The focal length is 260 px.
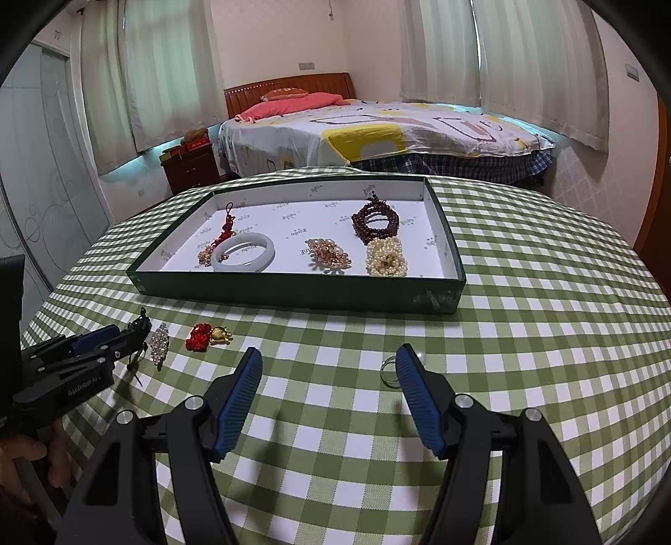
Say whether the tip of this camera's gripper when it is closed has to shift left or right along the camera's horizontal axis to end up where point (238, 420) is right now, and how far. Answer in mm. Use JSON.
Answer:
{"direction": "left", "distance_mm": 33}

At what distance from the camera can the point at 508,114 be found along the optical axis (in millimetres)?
993

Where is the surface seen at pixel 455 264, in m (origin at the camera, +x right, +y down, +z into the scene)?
(0.098, -0.018, 0.178)

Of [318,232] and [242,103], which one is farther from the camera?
[242,103]

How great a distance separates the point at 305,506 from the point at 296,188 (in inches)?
14.18

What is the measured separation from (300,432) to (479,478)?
10.9 cm

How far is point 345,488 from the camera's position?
103mm

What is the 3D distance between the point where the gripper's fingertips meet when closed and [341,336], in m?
0.050

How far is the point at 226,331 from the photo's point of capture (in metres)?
0.187

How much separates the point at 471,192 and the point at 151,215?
634mm

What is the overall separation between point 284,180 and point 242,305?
0.216 metres

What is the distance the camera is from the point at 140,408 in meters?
0.142

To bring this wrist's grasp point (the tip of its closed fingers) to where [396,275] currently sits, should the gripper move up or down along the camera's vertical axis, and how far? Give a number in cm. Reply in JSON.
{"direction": "up", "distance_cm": 4.7}

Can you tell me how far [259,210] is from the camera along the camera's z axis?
0.357 metres

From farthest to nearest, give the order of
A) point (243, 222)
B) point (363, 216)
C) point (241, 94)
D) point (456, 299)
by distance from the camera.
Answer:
point (241, 94), point (243, 222), point (363, 216), point (456, 299)

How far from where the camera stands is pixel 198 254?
0.904 feet

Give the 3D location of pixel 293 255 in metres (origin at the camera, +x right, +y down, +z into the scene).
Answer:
(-0.034, -0.033, 0.258)

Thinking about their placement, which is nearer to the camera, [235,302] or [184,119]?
[235,302]

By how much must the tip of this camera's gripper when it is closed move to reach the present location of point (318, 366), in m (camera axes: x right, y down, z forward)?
(-0.006, 0.015, 0.034)

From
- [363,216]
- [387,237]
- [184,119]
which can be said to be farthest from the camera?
[184,119]

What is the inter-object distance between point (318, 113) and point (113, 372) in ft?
5.025

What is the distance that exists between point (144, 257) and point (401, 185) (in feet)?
1.121

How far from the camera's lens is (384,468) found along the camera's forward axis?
10.9 centimetres

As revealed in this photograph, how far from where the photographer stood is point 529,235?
245 mm

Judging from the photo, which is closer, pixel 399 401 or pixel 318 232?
pixel 399 401

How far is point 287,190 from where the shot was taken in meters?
0.352

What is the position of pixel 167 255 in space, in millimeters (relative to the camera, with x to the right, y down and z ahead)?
(-209, -42, 290)
